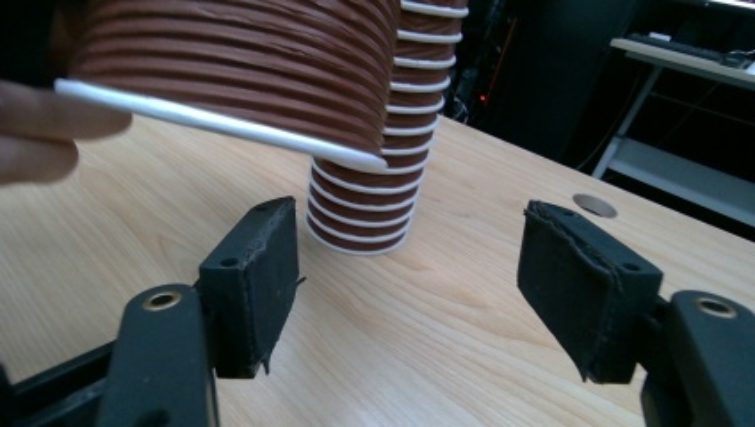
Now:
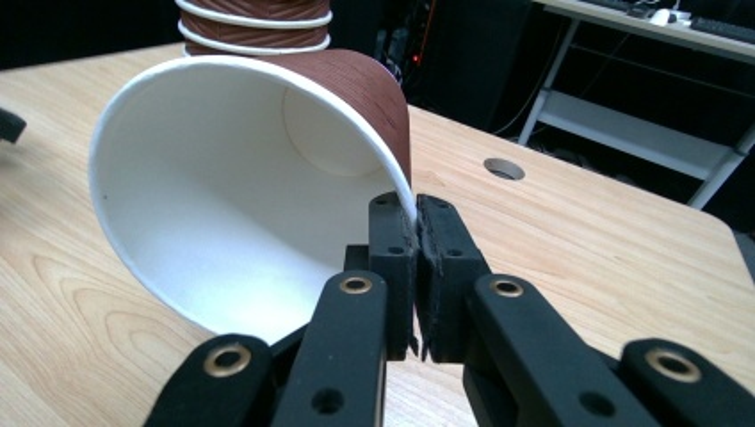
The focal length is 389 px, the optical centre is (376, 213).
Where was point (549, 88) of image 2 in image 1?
[623, 135]
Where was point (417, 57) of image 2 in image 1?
[484, 97]
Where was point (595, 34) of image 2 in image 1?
[678, 83]
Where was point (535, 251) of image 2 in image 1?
hidden
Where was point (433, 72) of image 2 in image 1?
[499, 112]
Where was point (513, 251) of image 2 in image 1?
hidden
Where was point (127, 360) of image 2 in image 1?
hidden
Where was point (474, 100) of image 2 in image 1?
[541, 142]
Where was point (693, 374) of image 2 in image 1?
on the gripper
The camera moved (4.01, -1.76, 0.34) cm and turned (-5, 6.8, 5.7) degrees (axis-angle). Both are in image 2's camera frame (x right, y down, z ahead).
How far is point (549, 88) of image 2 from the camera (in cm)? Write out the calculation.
Match in image 1: (623, 135)
Lens distortion: small
Corrected for the turn = (623, 135) rotated by (5, -6.8, -5.7) degrees = (557, 84)
Disparity in x = 557 - 549 = 8 px, too small to triangulate
Depth ≈ 165.5 cm
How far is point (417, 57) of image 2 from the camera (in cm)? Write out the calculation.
Match in image 1: (484, 97)
Lens distortion: small
Corrected for the turn = (484, 97) rotated by (5, -6.8, -5.7) degrees = (425, 54)
Disparity in x = 425 - 417 = 8 px, too small to triangulate
Depth ≈ 193.7 cm
